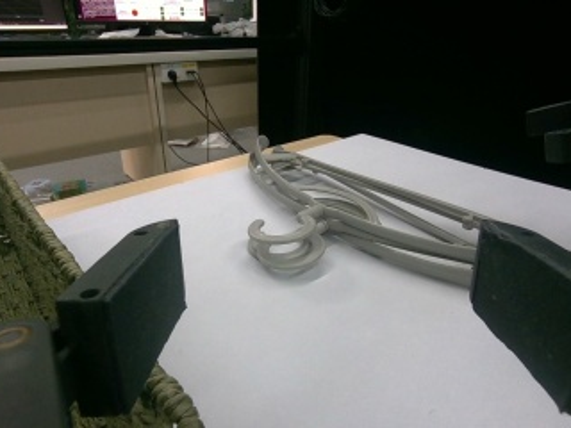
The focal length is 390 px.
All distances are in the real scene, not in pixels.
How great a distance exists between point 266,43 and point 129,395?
1507 mm

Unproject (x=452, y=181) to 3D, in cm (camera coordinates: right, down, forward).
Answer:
(24.0, -4.8, 54.9)

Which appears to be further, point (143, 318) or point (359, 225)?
point (359, 225)

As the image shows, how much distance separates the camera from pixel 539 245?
82 millimetres

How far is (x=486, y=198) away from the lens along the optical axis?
498 millimetres

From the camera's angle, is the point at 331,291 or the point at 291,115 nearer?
the point at 331,291

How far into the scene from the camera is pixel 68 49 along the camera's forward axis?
51.88 inches

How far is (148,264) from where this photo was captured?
0.269 ft

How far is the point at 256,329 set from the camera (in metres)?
0.295

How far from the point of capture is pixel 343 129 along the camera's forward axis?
1462 mm

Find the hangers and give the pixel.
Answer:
[345,222]

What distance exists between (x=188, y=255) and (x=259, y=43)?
1.241m

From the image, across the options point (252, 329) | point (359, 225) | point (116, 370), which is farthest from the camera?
point (359, 225)

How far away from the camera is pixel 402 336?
288mm

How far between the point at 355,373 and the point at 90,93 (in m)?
1.517

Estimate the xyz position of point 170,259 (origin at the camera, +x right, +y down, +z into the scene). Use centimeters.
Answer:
(-2.8, 1.1, 9.4)

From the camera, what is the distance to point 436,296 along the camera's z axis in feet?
1.077

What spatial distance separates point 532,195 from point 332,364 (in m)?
0.407
